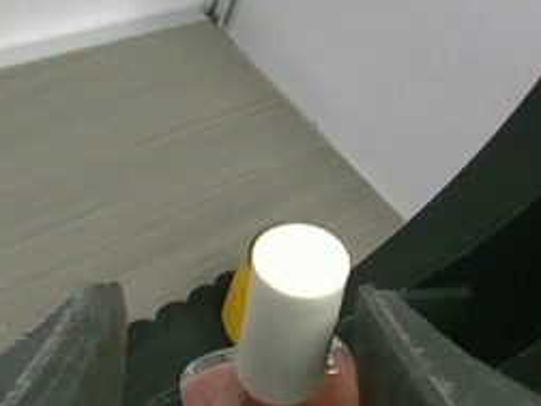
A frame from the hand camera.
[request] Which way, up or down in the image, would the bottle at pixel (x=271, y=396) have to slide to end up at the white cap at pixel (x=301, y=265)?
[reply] up
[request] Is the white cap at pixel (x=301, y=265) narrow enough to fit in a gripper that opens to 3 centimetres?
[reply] yes
